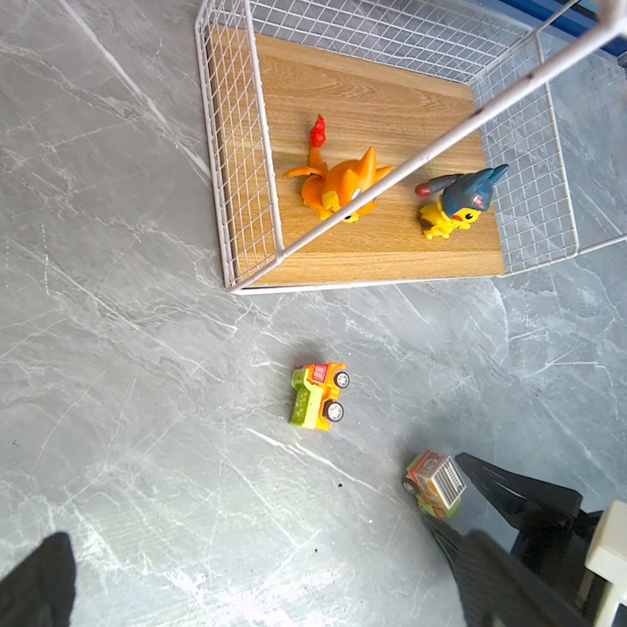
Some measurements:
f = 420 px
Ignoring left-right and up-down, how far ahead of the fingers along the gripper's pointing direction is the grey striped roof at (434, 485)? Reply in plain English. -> Around 6.5 inches forward.
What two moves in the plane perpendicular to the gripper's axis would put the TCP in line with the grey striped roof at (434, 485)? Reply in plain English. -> It's 5.0 inches to the right and 6.2 inches down.
